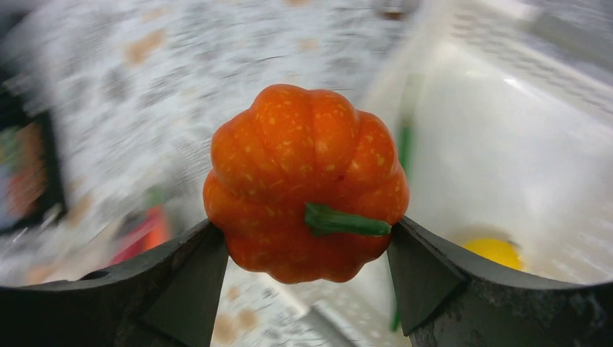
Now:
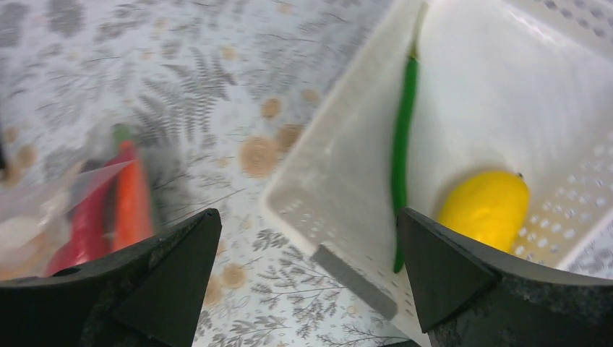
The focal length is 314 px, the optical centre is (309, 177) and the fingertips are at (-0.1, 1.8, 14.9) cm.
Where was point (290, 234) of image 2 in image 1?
[285, 295]
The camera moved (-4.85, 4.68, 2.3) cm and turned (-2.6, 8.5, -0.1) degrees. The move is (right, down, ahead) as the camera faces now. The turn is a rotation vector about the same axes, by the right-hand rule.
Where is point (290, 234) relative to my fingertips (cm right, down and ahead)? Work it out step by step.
Match in image 1: (285, 295)
Lens distortion: small
Corrected for the turn = (285, 295) rotated by (2.6, -8.5, 0.1) degrees = (238, 281)
Parallax in x = 238 - 290 = -52 px
Pixels from centre = 238 - 309 = -71 px
Depth = (focal length · move right - pixels from centre · move ahead) / parallax = (314 · (-4.85) - (-71) · 2.3) / (-52) = (-1522.9 - (-163.3)) / (-52) = -1359.6 / (-52) = 26.1 cm
Right of the camera = (x - centre x) · depth / focal length = (290 - 309) · 26.1 / 314 = -1.6 cm
Down from the camera = (y - centre y) · depth / focal length = (234 - 177) · 26.1 / 314 = 4.7 cm
Offset = (right, down, depth) - fingertips = (-1.6, 4.7, 26.1) - (-0.1, 1.8, 14.9) = (-1.5, 2.9, 11.2) cm
Between the fingers? no
